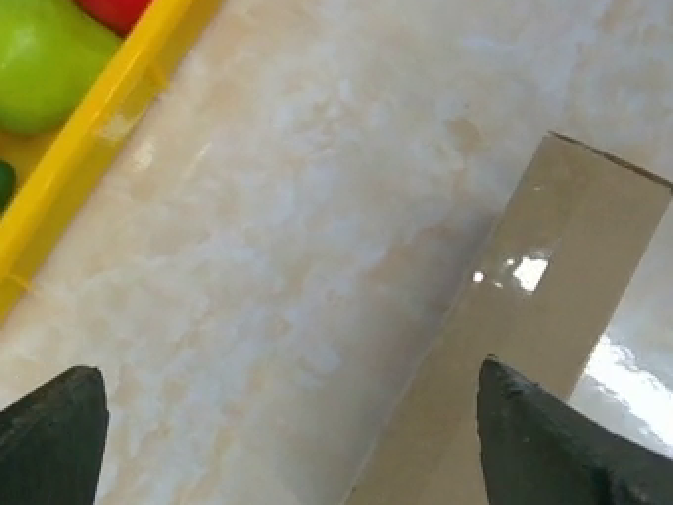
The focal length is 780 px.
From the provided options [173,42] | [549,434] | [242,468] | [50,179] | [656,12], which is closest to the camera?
[549,434]

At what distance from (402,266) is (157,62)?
0.518ft

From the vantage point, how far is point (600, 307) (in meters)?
0.278

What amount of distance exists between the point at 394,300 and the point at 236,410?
0.306ft

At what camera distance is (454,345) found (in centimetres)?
27.6

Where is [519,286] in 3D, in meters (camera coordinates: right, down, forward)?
(0.065, 0.012, 0.281)

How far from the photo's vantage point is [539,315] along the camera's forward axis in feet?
0.912

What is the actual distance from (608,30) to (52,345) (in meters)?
0.329

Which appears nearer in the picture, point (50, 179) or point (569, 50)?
point (50, 179)

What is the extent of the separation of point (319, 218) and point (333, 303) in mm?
45

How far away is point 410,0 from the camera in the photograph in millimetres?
426

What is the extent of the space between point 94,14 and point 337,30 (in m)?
0.128

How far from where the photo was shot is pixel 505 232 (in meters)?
0.287

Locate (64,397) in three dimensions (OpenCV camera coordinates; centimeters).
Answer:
(-4.4, 2.3, 12.1)

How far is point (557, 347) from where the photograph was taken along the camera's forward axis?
27.5 cm

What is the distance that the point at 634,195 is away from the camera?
0.291 metres

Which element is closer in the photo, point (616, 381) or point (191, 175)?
point (616, 381)

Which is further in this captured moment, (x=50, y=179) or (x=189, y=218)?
(x=189, y=218)

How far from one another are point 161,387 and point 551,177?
0.204 m

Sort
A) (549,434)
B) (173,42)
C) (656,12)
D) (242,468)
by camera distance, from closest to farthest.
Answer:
(549,434) → (242,468) → (173,42) → (656,12)

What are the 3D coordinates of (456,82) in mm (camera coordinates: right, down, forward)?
(62, -88, 411)

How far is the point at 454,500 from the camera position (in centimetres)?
26.1

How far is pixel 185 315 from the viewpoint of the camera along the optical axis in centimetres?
38.0
